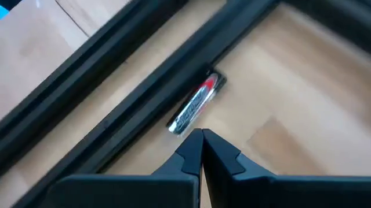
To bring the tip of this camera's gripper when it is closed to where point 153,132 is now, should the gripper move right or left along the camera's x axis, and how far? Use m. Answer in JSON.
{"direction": "left", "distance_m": 0.033}

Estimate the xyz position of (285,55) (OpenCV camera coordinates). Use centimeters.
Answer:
(6.9, -3.5, 13.0)

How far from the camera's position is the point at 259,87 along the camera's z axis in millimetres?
128

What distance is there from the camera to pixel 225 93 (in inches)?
5.11

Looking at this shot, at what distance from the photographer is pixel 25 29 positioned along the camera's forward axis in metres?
0.16

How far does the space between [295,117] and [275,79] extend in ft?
0.09

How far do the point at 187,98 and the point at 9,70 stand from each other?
0.477 feet

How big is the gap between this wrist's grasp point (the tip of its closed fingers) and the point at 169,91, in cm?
3.6

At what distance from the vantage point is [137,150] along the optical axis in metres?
0.13

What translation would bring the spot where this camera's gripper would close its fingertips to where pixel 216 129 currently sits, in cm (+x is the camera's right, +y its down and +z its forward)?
(1.0, -0.3, 1.6)

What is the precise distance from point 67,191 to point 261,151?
110 millimetres

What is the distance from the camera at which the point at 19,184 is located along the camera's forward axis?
0.431 ft

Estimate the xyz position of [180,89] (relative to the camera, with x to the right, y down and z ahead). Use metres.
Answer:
(-0.004, -0.011, 0.120)

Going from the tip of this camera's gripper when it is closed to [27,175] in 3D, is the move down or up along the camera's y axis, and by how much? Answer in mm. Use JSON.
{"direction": "down", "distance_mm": 31}

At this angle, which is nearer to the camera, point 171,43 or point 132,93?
point 132,93

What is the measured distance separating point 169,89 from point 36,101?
0.09 m

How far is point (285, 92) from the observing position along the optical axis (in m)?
0.12

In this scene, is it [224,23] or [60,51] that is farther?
[60,51]

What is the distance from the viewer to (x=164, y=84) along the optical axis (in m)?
0.12

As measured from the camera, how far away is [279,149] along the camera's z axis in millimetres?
117

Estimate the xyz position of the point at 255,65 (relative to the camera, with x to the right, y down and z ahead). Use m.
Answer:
(0.048, -0.029, 0.131)

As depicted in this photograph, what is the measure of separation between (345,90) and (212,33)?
93 mm

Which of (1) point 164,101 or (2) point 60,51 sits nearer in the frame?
(1) point 164,101

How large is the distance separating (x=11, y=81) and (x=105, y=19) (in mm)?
87

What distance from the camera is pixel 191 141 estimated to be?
0.09 m
